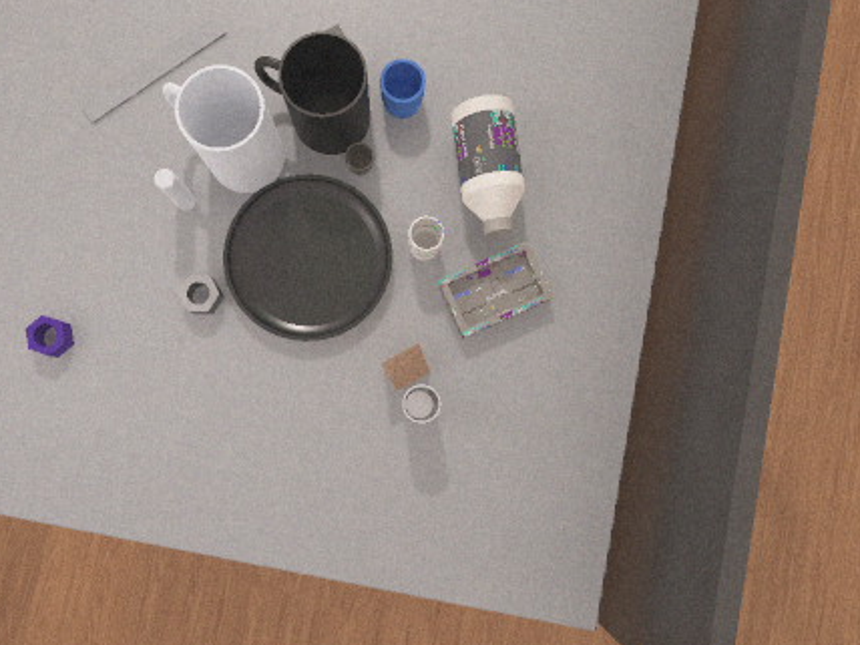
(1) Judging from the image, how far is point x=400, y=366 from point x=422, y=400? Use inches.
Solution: 2
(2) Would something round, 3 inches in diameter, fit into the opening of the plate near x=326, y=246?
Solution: yep
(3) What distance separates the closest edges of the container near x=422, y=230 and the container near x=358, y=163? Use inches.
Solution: 3
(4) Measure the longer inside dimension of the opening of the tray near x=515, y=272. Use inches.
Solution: 4
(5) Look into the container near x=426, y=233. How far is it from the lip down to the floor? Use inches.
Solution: 2
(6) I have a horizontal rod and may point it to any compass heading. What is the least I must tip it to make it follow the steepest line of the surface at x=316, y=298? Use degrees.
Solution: 0
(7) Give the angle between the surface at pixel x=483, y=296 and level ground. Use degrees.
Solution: 0
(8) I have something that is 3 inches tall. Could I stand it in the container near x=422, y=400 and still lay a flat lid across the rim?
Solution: nope
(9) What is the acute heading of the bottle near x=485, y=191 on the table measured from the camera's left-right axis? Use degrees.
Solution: 82
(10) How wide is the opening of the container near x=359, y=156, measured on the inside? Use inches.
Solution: 1
